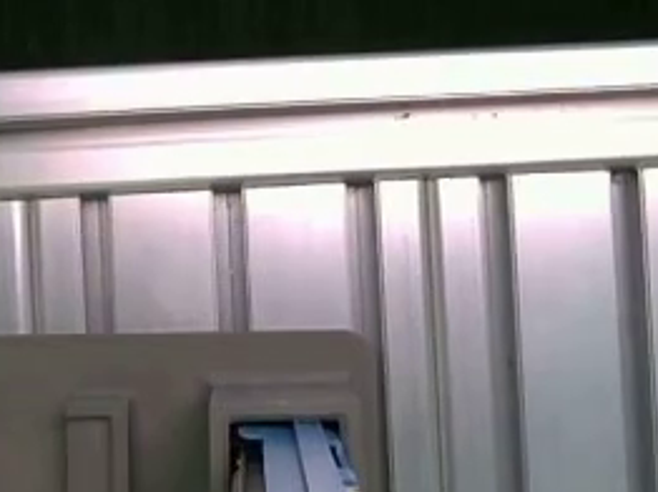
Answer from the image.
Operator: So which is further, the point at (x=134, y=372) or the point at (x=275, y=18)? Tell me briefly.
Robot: Looks like the point at (x=275, y=18).
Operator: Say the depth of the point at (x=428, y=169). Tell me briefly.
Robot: About 301mm from the camera.
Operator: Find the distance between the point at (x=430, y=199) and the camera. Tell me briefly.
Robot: That's 302mm.
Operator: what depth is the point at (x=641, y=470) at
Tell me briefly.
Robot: Roughly 307mm.
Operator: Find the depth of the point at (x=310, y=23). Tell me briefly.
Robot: 1117mm, roughly.
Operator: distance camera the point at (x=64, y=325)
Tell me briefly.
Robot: 290mm or so.
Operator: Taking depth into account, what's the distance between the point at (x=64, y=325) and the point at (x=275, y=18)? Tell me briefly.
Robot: 870mm
